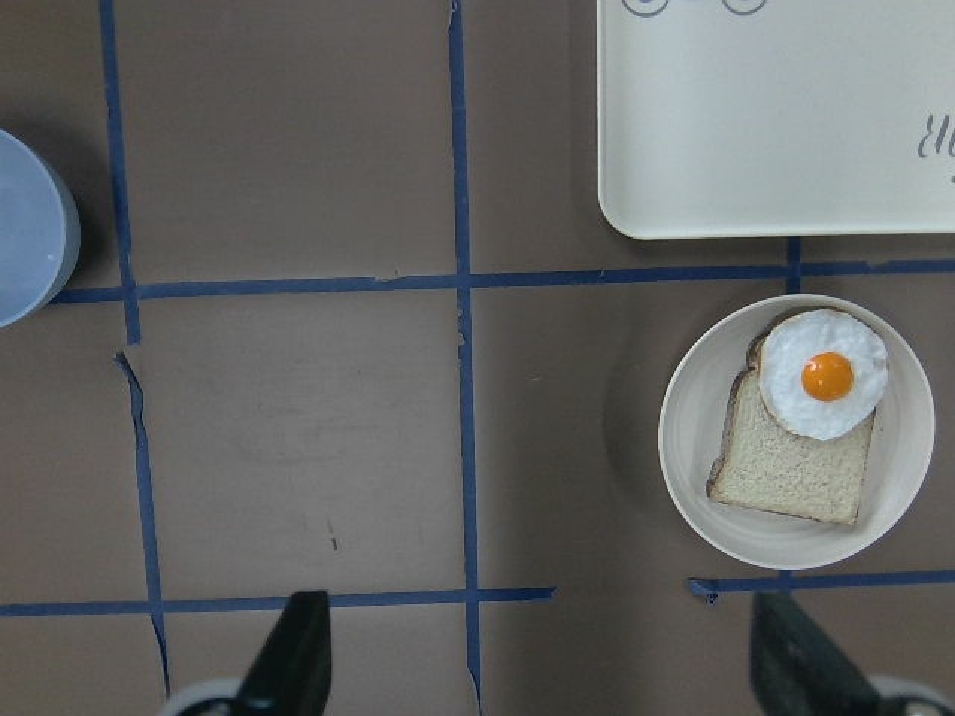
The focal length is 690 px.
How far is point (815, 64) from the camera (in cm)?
48.9
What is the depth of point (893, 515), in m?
0.503
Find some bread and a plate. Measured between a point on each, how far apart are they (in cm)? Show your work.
Bread: at (770, 469), depth ~ 50.4 cm
Plate: at (770, 540), depth ~ 51.8 cm
Gap in the image plane ~ 5.6 cm
Depth gap = 51.8 - 50.4 = 1.4 cm
Distance = sqrt(gap in the image plane**2 + depth gap**2) = sqrt(5.6**2 + 1.4**2) = 5.8 cm
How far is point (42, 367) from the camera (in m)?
0.510
